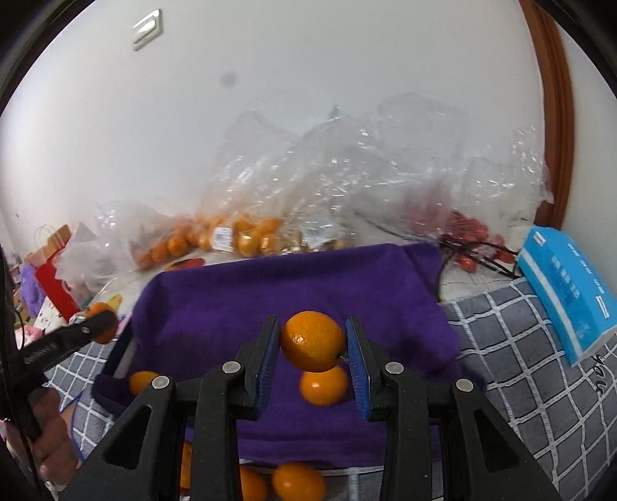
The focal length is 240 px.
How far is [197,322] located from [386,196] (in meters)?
0.26

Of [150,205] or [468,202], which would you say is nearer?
[468,202]

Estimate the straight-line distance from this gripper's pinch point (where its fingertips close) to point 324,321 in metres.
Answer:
0.02

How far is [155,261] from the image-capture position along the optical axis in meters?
0.38

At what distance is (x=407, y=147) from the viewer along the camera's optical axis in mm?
180

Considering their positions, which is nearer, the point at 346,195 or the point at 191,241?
the point at 346,195

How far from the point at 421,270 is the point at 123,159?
2.098 ft

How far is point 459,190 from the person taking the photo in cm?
30.7

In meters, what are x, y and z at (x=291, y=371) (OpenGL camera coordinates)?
(-0.019, -0.093, -0.188)

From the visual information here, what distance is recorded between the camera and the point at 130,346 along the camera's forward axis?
0.686 ft

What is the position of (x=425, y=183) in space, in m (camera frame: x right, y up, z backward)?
(0.120, 0.085, -0.224)

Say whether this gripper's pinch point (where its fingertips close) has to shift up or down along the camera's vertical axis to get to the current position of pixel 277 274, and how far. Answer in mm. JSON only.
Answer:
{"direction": "up", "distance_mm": 23}

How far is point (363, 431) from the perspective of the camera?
136 mm

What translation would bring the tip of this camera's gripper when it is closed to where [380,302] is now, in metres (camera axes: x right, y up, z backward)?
(0.067, -0.003, -0.103)

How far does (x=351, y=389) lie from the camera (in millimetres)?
166

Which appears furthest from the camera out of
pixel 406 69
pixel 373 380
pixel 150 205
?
pixel 150 205

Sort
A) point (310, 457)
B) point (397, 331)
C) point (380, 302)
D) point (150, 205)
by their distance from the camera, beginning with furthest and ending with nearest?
point (150, 205)
point (380, 302)
point (397, 331)
point (310, 457)

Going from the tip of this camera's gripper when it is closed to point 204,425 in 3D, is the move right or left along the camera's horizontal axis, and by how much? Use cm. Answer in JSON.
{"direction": "left", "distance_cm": 3.1}

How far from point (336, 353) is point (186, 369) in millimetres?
179

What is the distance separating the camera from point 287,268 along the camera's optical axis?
278 millimetres

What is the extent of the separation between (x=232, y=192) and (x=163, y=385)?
0.34m

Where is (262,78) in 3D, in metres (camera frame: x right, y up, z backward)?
(-0.083, 0.301, -0.296)

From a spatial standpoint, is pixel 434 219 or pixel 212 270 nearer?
pixel 434 219

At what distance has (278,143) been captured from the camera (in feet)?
1.01

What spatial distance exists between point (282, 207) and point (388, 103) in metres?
0.23

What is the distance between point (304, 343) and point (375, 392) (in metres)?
0.04

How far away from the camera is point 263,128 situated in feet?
0.90
